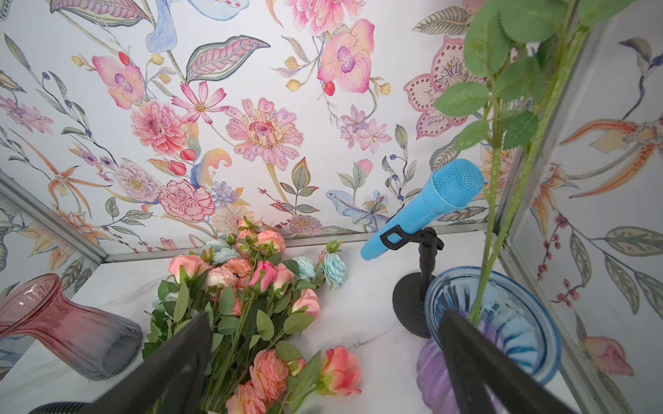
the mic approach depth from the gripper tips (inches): 6.3
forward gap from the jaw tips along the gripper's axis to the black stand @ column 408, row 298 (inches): 10.0
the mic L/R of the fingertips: right
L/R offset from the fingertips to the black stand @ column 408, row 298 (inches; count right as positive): 6.2
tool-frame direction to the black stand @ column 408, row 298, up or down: down
